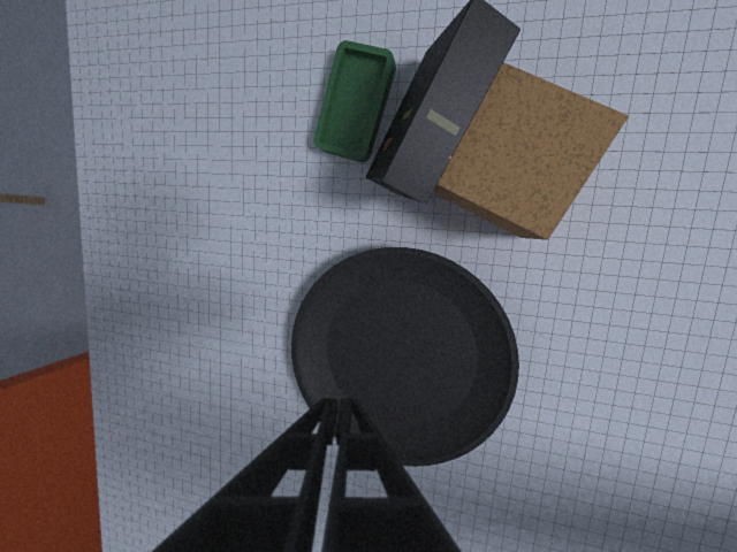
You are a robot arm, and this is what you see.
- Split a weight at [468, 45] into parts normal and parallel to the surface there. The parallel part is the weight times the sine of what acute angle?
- 23°
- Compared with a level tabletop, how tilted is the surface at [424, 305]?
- 0°
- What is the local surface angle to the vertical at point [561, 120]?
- 90°
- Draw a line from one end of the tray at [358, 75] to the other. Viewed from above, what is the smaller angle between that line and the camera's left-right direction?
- 72°
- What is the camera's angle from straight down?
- 16°
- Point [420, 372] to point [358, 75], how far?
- 9 inches
